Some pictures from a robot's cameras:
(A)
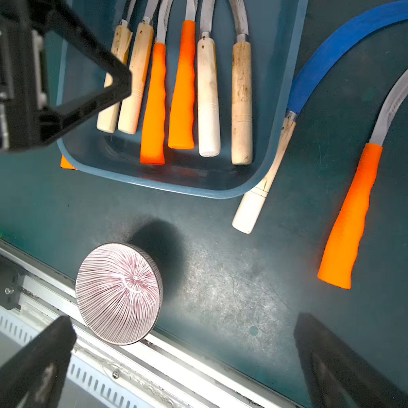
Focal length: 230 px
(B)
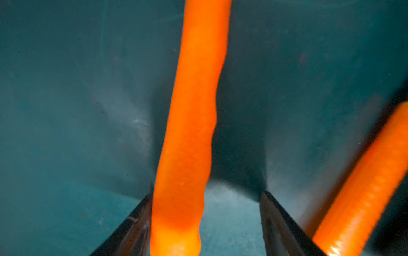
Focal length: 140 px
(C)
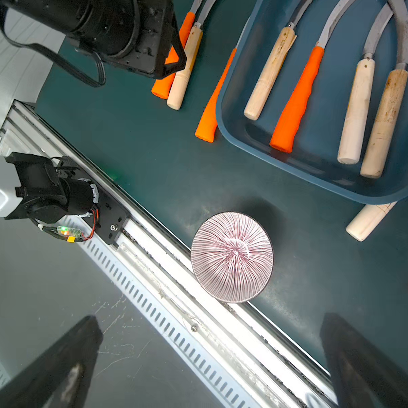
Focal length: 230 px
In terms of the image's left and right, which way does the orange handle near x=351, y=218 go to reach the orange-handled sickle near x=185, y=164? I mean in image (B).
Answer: left
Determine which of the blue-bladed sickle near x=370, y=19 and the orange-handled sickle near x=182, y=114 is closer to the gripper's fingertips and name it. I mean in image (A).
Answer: the orange-handled sickle
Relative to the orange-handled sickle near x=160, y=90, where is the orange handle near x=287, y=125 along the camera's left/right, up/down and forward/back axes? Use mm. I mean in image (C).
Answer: 190 mm right; 77 mm down; 69 mm back
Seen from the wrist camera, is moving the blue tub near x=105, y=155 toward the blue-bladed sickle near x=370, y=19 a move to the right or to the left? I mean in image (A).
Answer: right
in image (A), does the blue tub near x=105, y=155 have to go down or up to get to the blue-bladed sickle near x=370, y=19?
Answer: up
